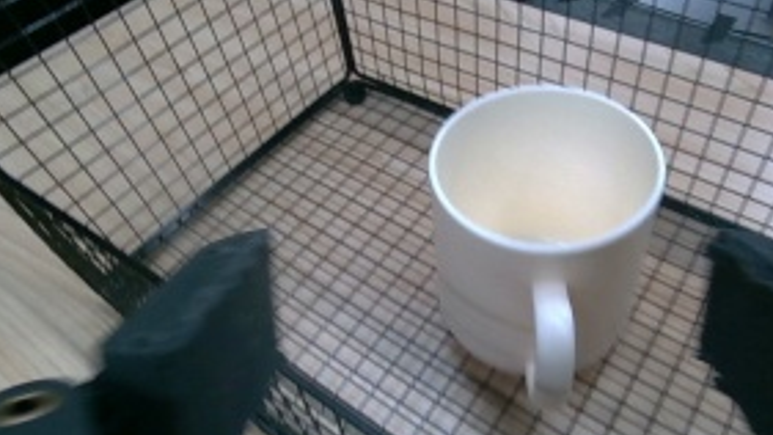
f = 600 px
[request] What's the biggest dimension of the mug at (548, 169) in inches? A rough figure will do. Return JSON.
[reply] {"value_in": 5}
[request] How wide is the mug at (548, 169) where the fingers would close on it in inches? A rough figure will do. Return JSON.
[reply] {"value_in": 3}
